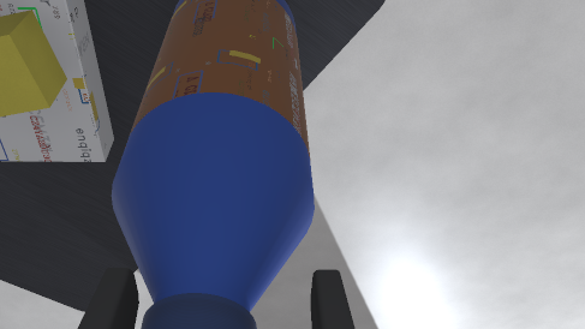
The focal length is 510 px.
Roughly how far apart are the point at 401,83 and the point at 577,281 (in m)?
0.246

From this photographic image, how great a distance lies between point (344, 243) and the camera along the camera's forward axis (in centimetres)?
37.7

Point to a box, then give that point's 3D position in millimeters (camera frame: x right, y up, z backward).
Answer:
(63, 21), at (-109, 68, -234)

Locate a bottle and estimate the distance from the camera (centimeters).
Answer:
(215, 179), 13.9 centimeters

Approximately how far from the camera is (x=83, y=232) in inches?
14.11

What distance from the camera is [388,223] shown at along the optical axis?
36.6 centimetres

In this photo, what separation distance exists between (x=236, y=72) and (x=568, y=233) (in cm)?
31.2

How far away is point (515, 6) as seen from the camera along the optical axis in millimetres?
268

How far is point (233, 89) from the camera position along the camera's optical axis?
0.163 meters

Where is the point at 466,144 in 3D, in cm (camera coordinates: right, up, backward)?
(10.8, 1.2, -32.4)

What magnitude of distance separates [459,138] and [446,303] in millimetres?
171

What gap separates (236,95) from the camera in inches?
6.33

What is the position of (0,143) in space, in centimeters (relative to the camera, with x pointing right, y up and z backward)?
(-16.5, 1.2, -27.6)

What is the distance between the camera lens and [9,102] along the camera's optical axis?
22.9 cm

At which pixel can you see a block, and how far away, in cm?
(0, 66), 21.7 cm

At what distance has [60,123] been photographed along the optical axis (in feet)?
0.885

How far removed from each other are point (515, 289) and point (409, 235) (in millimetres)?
116
